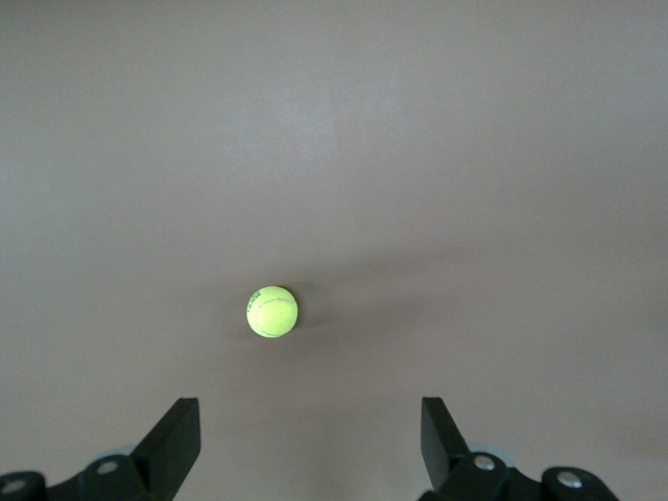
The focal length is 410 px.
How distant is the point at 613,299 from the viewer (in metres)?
0.574

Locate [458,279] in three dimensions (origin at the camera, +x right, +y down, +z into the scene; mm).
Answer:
(169, 34, 563)

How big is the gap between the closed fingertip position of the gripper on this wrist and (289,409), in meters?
0.467

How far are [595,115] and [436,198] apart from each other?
231 millimetres

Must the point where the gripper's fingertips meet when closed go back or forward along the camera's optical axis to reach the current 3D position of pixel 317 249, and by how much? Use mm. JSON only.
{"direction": "forward", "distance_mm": 386}

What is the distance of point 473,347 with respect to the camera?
22.96 inches

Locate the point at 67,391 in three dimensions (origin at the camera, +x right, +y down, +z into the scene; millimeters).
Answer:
(-393, 200, 584)

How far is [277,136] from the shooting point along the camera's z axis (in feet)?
1.704

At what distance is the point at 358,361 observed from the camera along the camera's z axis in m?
0.584

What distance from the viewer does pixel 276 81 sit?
1.661 ft

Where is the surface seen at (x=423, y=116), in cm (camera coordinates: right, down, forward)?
(11.1, -17.8, 51.8)

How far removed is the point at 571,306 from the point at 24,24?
80.0 centimetres

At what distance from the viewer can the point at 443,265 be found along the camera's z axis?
1.832 feet

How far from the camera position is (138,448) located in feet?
0.385

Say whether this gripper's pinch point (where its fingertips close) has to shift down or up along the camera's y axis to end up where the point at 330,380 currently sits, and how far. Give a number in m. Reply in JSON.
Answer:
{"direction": "down", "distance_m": 0.120}

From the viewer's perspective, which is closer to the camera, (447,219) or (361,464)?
(447,219)

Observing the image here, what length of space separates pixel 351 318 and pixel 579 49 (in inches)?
17.97

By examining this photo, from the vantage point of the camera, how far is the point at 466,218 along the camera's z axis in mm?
546

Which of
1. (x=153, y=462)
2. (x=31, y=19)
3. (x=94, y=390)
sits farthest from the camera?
(x=94, y=390)

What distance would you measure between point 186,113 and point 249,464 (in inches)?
20.26

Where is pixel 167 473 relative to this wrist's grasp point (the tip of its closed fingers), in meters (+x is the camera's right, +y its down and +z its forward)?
(-0.042, 0.006, -0.040)

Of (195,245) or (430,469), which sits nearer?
(430,469)

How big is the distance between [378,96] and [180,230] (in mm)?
313

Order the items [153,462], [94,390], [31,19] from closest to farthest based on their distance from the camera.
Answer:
[153,462] → [31,19] → [94,390]

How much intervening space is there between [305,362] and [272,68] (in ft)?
1.305

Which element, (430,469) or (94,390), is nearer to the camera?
(430,469)

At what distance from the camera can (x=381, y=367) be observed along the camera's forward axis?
1.925 ft
